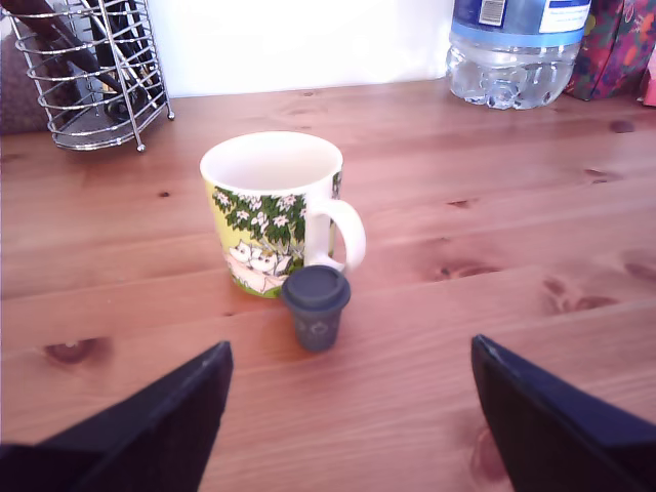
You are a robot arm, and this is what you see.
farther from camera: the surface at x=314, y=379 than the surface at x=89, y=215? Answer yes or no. no
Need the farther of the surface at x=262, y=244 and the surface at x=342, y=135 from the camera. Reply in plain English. Ranking the surface at x=262, y=244 and the surface at x=342, y=135 by depth, the farther comes out as the surface at x=342, y=135.
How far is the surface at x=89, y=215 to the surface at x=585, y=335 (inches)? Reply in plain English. The actual distance between the surface at x=89, y=215 and the surface at x=585, y=335 is close to 14.3 inches.
